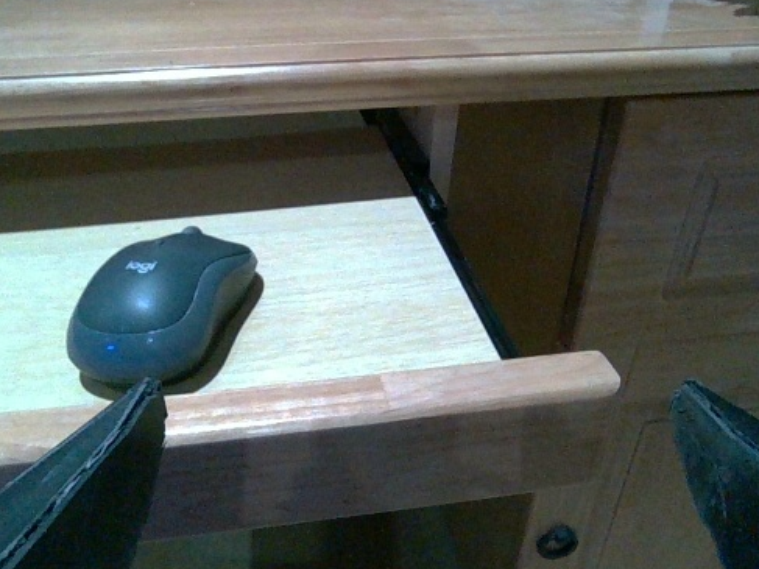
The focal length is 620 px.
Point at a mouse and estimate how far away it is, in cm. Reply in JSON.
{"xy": [161, 304], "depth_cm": 21.7}
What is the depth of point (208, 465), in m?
0.18
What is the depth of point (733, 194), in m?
0.40
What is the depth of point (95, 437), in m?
0.08
